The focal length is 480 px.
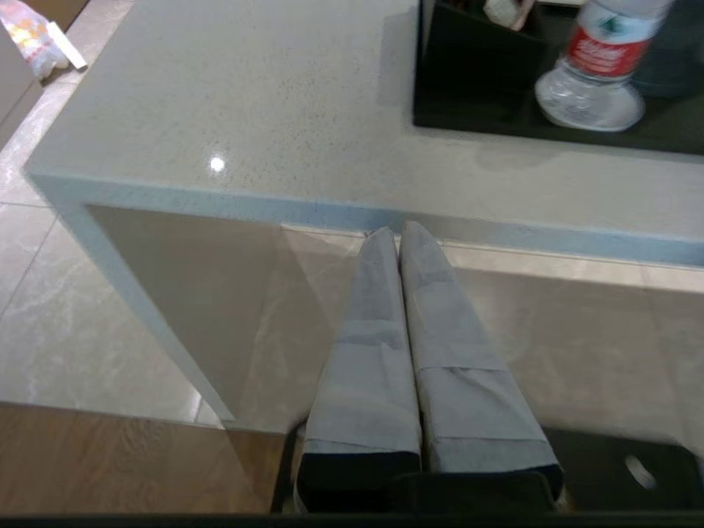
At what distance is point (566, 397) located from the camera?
1.196m

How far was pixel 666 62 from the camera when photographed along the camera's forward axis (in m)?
0.484

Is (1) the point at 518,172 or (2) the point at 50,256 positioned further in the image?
(2) the point at 50,256

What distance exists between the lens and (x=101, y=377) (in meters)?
1.190

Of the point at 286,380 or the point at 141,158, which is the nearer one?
the point at 141,158

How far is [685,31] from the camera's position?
1.509ft

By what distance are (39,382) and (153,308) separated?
76.7 centimetres

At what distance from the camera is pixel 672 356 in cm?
125.2

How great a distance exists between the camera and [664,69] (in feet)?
1.604

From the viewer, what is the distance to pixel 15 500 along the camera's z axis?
3.434 ft

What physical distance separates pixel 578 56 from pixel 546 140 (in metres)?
0.079

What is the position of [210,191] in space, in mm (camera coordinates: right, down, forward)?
(-128, -66, 430)

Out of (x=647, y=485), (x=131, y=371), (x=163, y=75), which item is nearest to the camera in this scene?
(x=647, y=485)

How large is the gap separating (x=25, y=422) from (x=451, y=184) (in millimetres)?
1205

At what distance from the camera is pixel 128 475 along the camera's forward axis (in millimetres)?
1073

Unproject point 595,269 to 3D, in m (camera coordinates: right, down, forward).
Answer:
(0.716, 0.016, 1.391)

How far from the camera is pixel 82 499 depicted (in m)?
1.048

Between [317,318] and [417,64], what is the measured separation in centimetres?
89.7

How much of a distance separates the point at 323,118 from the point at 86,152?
0.230m

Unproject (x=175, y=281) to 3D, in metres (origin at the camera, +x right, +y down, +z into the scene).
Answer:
(-0.262, 0.026, 0.709)

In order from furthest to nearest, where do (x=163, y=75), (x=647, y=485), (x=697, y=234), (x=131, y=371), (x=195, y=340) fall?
(x=131, y=371), (x=195, y=340), (x=163, y=75), (x=697, y=234), (x=647, y=485)

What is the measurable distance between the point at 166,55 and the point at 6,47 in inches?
58.10

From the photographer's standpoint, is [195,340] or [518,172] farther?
[195,340]
